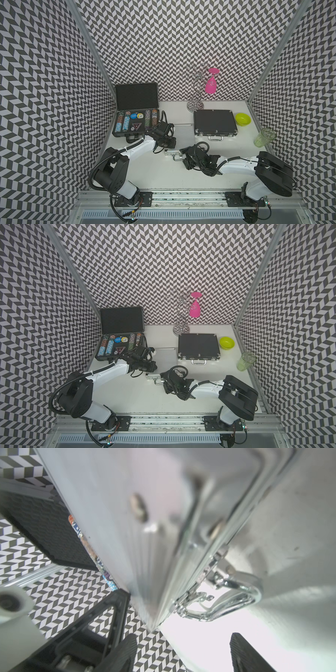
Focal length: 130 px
Where do I need to move, side to side and up and down, to be pointing at the chrome handle at (231,603)? I need it in inches.

right 2.0 in, up 0.2 in

how far in front of the tool tip is the chrome handle at (231,603), along the approach
I need it in inches.

1.1 in

